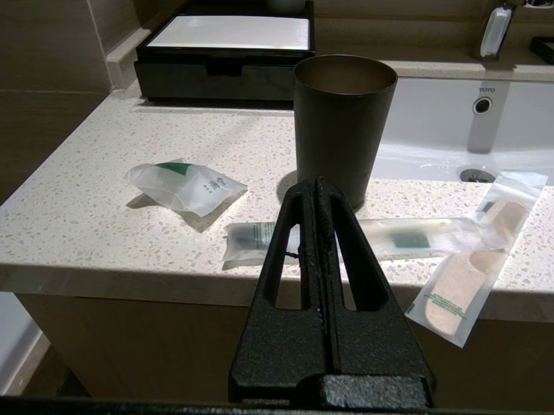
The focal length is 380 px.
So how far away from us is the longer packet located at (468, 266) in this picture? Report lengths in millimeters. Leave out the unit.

271

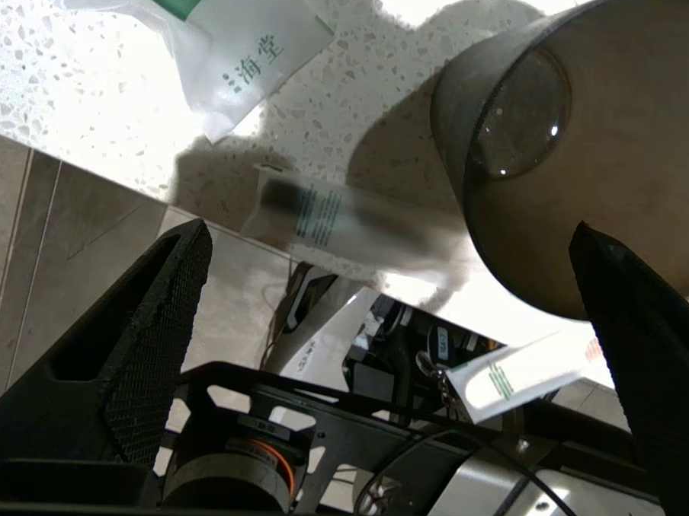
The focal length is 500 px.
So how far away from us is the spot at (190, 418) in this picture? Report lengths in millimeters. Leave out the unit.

368

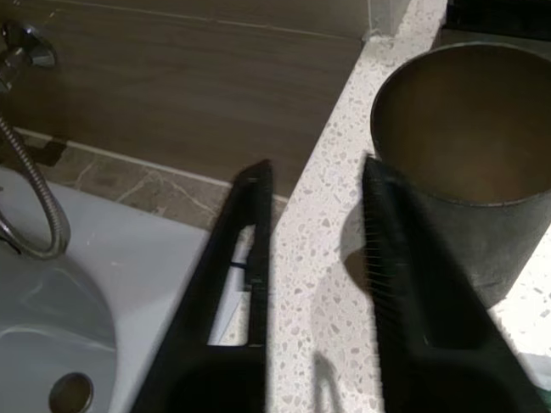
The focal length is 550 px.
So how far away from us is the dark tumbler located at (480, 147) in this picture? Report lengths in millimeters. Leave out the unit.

239

